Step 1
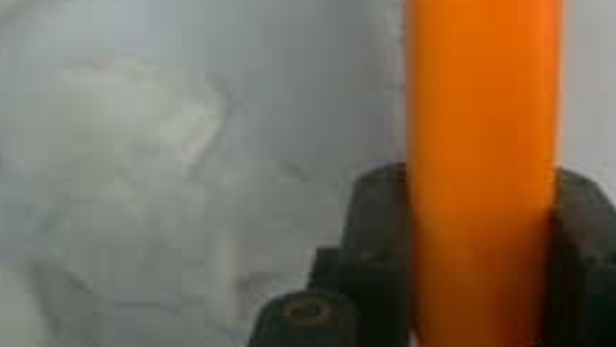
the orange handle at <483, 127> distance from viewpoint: 3.2 inches
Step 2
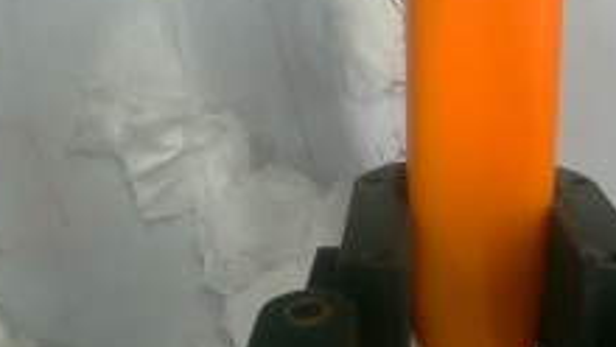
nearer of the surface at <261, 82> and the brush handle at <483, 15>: the brush handle at <483, 15>
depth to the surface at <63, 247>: 8.8 inches
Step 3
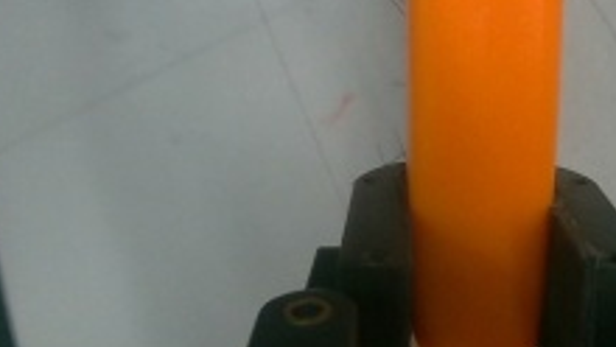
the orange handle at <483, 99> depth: 3.2 inches
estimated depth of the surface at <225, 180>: 7.5 inches
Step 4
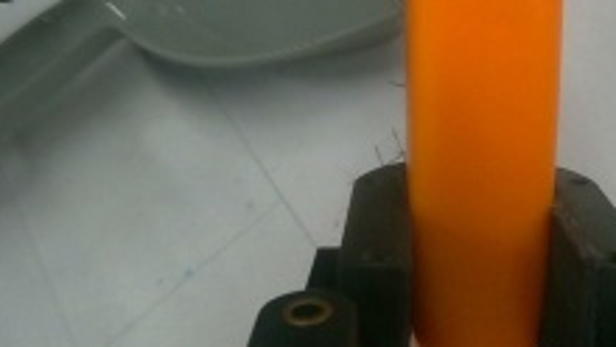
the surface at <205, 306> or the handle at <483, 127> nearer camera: the handle at <483, 127>
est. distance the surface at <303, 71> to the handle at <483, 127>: 6.2 inches
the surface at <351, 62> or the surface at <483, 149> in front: the surface at <483, 149>
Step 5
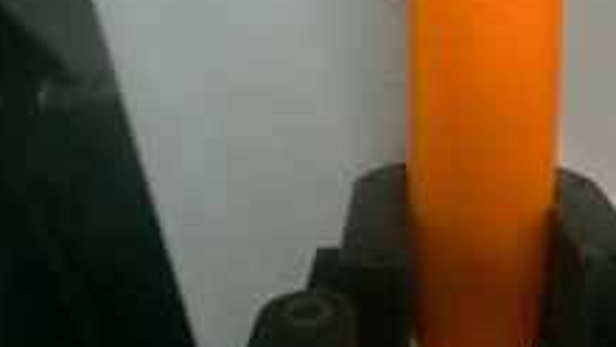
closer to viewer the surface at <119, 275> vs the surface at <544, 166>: the surface at <544, 166>
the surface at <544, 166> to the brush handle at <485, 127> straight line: 0.4 inches
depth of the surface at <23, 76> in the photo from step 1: 6.8 inches
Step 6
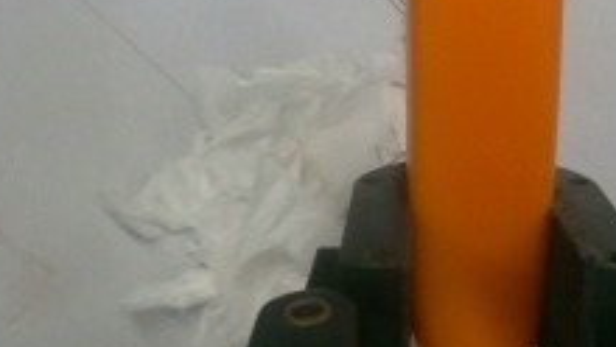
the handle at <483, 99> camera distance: 3.2 inches
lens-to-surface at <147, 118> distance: 10.8 inches
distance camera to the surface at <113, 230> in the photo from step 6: 10.0 inches
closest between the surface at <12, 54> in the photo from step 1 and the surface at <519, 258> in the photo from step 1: the surface at <519, 258> in the photo from step 1
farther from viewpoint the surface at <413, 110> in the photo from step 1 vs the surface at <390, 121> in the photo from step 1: the surface at <390, 121> in the photo from step 1
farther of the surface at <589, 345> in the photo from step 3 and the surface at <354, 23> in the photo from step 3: the surface at <354, 23> in the photo from step 3
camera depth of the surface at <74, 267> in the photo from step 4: 9.8 inches
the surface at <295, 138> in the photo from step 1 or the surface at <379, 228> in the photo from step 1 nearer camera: the surface at <379, 228> in the photo from step 1
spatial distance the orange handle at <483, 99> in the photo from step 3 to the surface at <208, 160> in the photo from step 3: 4.9 inches
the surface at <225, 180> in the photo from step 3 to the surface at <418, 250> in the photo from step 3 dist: 4.3 inches
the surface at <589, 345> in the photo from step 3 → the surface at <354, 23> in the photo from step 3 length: 5.5 inches
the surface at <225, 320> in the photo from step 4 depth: 8.3 inches
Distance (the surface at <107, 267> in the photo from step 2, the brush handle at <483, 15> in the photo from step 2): 6.9 inches
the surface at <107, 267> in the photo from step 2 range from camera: 8.7 inches
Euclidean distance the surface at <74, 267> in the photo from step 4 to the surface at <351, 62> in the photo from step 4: 5.1 inches
